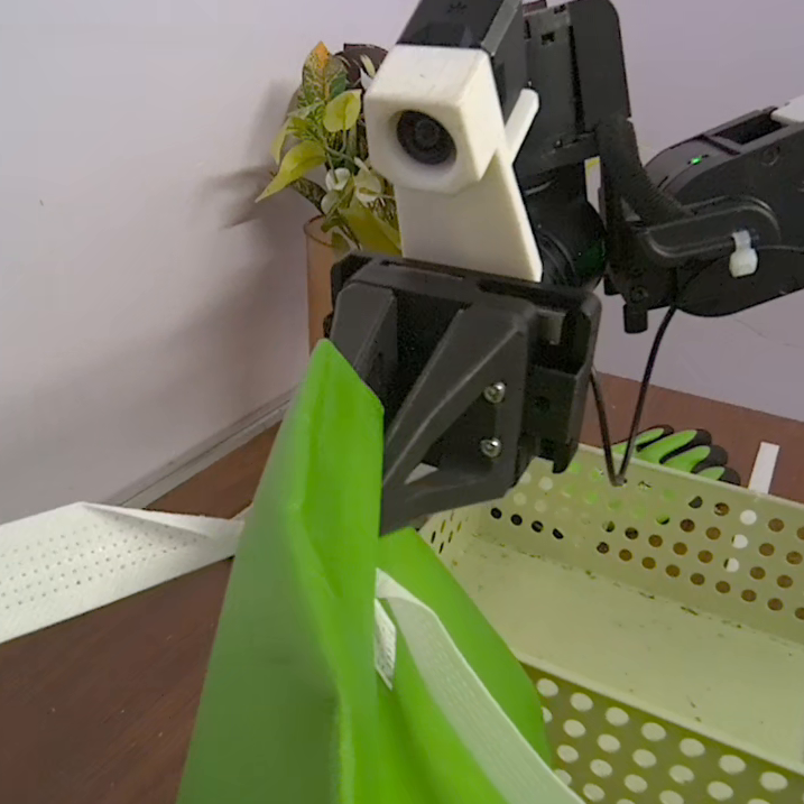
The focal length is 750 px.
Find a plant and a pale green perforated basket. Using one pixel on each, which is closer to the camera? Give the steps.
Plant: at (321, 148), depth ≈ 59.4 cm
Pale green perforated basket: at (755, 644), depth ≈ 47.0 cm
Depths: 47.0 < 59.4
Closer: pale green perforated basket
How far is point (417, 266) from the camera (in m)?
0.263
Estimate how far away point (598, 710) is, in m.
0.324
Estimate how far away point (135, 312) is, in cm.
56.2
